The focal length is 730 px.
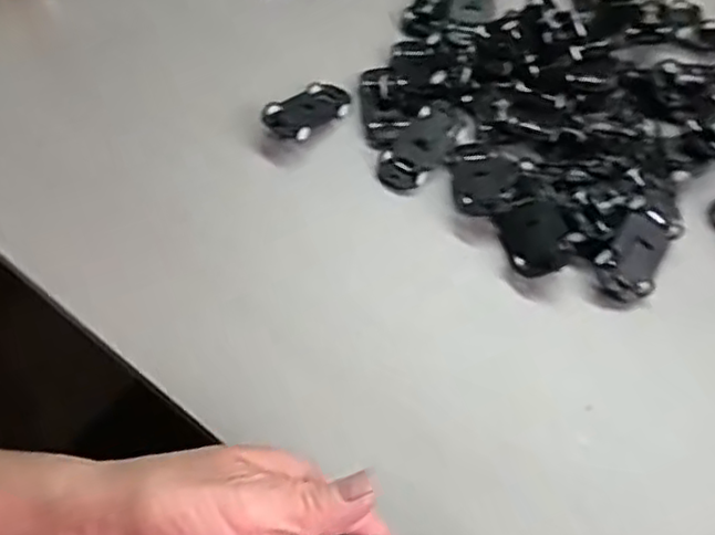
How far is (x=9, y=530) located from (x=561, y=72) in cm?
39.5

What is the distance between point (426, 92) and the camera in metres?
0.47

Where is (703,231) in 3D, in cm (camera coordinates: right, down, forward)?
(19.6, -2.1, 43.3)

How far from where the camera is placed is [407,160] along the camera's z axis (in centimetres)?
44.8

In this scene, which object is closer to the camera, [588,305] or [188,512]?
[188,512]

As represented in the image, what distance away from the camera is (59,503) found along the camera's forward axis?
0.909 feet

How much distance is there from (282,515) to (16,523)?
10.5cm

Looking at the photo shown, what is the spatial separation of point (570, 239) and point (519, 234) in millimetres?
27

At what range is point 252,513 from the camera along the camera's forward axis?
0.28m

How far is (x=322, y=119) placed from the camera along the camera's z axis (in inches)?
18.51

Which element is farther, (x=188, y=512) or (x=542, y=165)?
(x=542, y=165)

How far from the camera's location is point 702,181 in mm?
451

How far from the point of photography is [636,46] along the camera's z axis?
0.50 meters

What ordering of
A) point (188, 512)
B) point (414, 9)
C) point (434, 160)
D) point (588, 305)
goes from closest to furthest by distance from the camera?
point (188, 512)
point (588, 305)
point (434, 160)
point (414, 9)

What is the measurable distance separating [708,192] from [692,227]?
0.102 ft

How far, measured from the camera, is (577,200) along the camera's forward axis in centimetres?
41.6

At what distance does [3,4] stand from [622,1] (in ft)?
1.49

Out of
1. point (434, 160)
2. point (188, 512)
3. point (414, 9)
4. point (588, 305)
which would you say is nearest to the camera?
point (188, 512)

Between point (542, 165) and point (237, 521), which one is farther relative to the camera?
point (542, 165)

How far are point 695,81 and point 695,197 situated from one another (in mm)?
83

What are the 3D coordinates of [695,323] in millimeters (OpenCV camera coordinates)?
(179, 30, 404)

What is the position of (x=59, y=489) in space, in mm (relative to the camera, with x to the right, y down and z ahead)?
(-116, 86, 279)

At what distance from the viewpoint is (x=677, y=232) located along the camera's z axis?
0.42m
